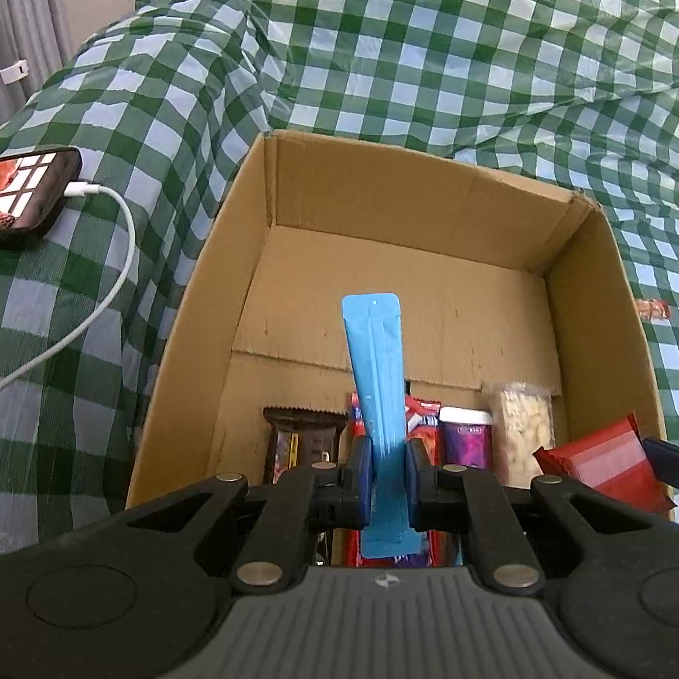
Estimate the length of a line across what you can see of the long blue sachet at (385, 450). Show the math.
Actual size ≈ 10.6 cm
Endpoints: (374, 294), (394, 557)
Apparent size = sqrt((394 - 374)^2 + (557 - 294)^2) = 264 px
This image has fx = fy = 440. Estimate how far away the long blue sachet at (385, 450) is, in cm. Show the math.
Distance from the camera = focal length * actual size / apparent size = 440 * 10.6 / 264 = 17.7 cm
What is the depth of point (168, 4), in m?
0.352
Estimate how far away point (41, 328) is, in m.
0.180
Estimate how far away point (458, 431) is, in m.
0.300
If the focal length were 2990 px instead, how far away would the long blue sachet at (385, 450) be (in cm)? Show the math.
Distance from the camera = focal length * actual size / apparent size = 2990 * 10.6 / 264 = 120.1 cm
